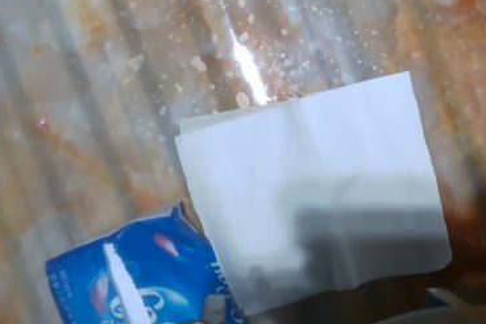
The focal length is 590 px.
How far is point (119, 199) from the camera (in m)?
0.418
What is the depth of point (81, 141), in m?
0.418
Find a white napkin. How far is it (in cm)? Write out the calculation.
Location: (312, 181)
Opposite edges: (202, 221), (431, 166)
Span in pixels = sqrt((431 - 202)**2 + (221 - 166)**2) = 236 px
Physical span ~ 15.9 cm
Depth = focal length * physical span / span in pixels = 590 * 15.9 / 236 = 39.8 cm
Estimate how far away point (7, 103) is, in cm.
42.2
